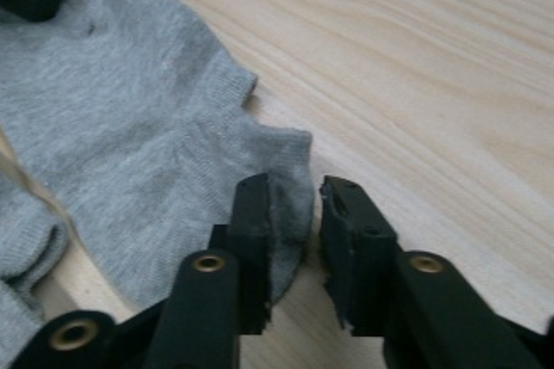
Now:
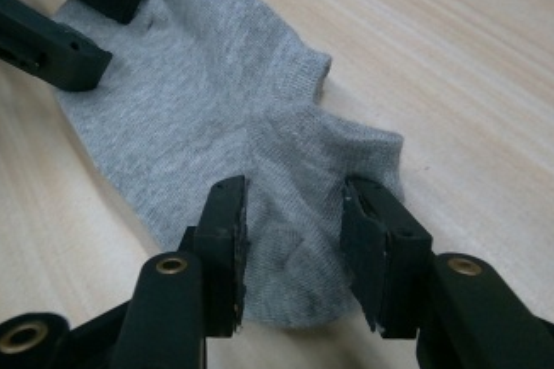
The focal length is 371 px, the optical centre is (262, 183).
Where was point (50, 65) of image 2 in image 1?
moved
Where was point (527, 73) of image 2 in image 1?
[338, 123]
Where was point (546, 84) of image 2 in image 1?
[355, 133]
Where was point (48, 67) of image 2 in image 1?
moved
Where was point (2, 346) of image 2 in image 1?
on the gripper
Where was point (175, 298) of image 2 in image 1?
on the gripper
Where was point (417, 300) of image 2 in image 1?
on the gripper
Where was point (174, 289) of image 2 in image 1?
on the gripper
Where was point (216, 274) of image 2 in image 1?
on the gripper
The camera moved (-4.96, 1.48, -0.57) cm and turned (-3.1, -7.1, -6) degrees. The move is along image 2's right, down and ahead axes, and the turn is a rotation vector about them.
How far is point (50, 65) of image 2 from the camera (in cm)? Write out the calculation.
In image 1: it moved, so can't triangulate
Depth by eye ~ 12.7 cm
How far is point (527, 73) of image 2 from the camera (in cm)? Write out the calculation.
In image 1: (338, 123)
Lens distortion: small
Without the rotation = (338, 123) rotated by (3.1, 7.1, 6) degrees = (396, 111)
Disparity in x = 396 - 527 = -131 px
Pixels from centre = 396 - 262 = 134 px
Depth = (focal length * move right - pixels from centre * move ahead) / disparity = (371 * (-4.96) - 134 * (-0.57)) / (-131) = (-1840.16 - (-76.38)) / (-131) = -1763.78 / (-131) = 13.5 cm
